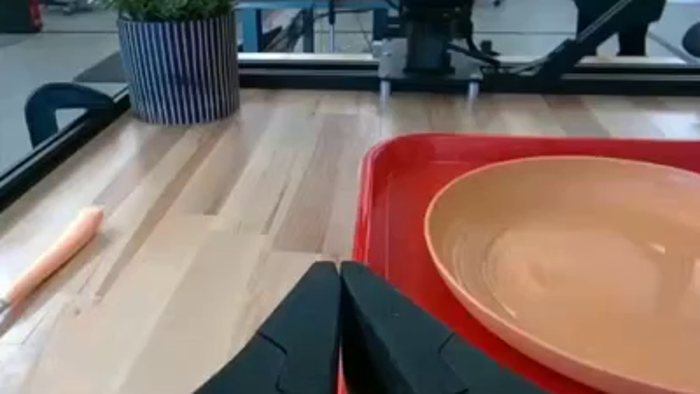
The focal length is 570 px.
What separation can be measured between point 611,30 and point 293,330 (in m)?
0.72

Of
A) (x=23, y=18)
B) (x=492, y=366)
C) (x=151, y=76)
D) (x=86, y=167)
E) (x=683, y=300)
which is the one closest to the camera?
(x=492, y=366)

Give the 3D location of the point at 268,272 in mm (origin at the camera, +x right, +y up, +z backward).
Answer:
(-59, -53, -400)

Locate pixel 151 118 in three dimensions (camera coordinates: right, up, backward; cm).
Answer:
(-22.8, 9.0, -62.9)

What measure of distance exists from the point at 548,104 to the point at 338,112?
24.9 cm

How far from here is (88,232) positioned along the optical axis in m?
0.42

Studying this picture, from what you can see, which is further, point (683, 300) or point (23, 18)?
point (23, 18)

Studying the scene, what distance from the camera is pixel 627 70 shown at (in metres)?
0.75

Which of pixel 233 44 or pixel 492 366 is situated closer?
pixel 492 366

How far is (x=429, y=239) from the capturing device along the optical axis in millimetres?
356

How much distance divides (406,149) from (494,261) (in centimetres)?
17.1

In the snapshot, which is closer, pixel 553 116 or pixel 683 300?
pixel 683 300

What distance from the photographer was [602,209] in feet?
1.46

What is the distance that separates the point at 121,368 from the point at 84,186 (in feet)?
0.80

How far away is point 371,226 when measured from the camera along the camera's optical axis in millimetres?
429

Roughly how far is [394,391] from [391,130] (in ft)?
1.84

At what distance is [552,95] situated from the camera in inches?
28.72

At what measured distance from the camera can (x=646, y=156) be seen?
52.9 cm

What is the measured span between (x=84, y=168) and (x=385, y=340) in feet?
1.75

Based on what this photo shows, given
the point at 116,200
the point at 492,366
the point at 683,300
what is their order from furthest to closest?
the point at 116,200 → the point at 683,300 → the point at 492,366

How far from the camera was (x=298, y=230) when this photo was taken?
0.45 meters

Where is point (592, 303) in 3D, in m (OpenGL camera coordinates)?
(0.146, -0.065, -0.362)

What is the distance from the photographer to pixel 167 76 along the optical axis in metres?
0.60
